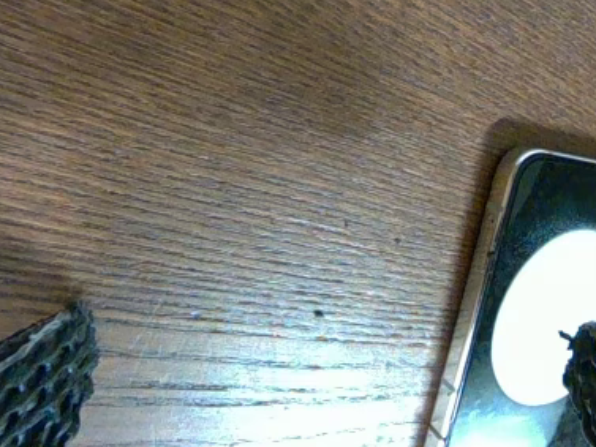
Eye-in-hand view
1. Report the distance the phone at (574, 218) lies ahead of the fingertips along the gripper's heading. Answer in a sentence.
In the gripper's forward direction, the gap from the tips to the phone at (574, 218) measures 0.055 m.
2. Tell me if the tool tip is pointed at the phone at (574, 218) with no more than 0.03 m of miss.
no
